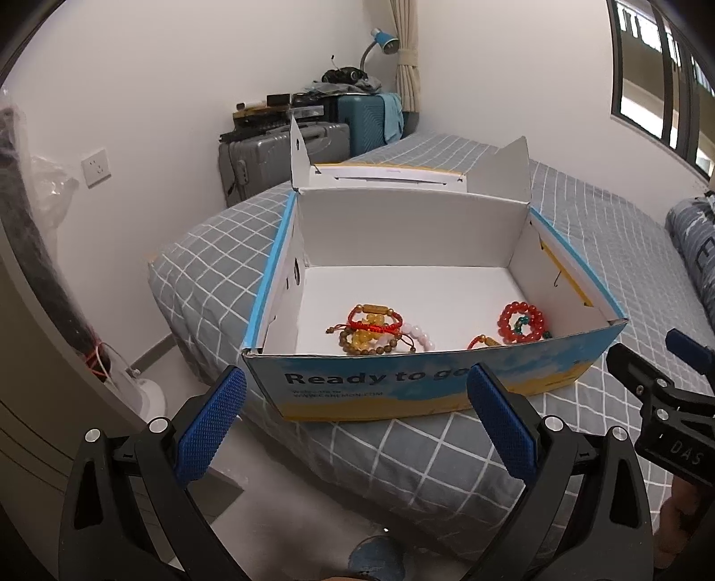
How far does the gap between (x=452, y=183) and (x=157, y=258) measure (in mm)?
649

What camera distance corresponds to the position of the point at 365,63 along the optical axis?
1.073m

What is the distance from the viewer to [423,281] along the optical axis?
1.223 ft

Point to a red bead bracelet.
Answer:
[522,322]

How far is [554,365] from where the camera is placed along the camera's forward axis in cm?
19.4

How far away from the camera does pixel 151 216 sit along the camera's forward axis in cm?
69.0

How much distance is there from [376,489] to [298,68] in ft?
4.328

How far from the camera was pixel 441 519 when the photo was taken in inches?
7.98

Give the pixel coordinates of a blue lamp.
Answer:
(384, 40)

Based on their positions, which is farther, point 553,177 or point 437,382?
point 553,177

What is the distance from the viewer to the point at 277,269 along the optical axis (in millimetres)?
215

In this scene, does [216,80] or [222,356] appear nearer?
[222,356]

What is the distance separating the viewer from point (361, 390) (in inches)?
7.20

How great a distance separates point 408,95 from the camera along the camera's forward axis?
1024 millimetres

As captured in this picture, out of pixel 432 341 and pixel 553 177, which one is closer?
pixel 432 341

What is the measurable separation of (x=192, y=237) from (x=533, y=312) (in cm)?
59.4

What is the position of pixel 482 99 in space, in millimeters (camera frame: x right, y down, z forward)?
(596, -913, 951)

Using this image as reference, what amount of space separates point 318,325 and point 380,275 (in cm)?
11.9

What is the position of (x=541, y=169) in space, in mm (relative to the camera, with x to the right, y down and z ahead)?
(809, -542, 905)
